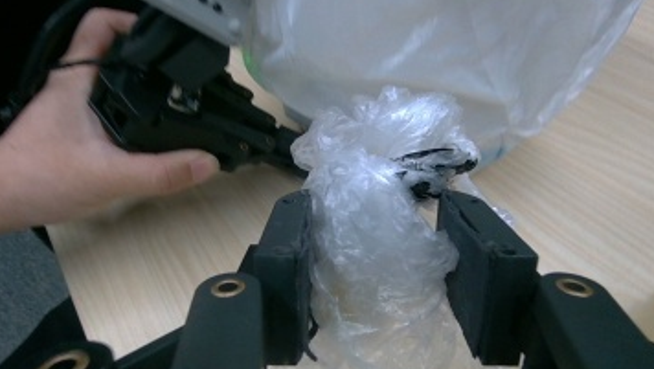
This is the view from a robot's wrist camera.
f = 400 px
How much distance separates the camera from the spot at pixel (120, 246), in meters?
0.28 m

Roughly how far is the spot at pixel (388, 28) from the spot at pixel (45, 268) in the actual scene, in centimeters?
123 cm

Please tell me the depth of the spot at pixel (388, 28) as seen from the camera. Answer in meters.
0.15 m

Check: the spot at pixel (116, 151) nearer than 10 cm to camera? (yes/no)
no

